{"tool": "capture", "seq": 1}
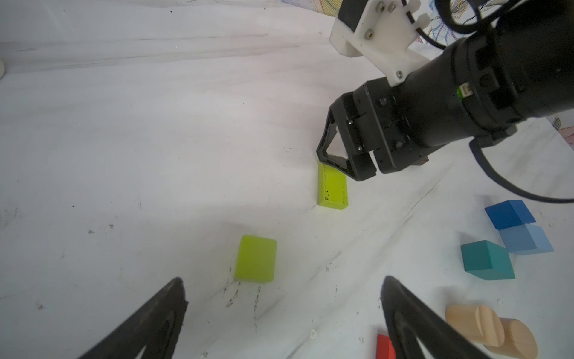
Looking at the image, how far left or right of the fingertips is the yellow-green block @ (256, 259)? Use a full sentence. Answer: The side offset from the fingertips to the yellow-green block @ (256, 259) works out to 2.0 cm left.
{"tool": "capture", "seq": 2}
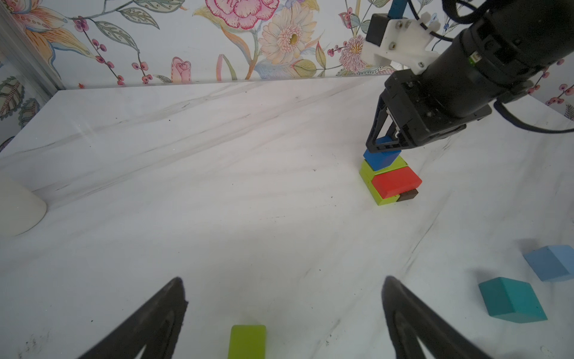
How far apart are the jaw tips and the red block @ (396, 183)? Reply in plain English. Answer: Straight-line range from the fingertips to the red block @ (396, 183): 24.6 cm.
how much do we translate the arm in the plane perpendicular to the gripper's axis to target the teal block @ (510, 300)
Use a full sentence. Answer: For the TCP to aim directly at the teal block @ (510, 300), the required in-plane correction is 22.3 cm right and 10.4 cm down.
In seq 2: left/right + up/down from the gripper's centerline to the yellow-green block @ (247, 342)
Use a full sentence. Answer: Getting the TCP in line with the yellow-green block @ (247, 342) takes 2.9 cm left and 10.5 cm down.
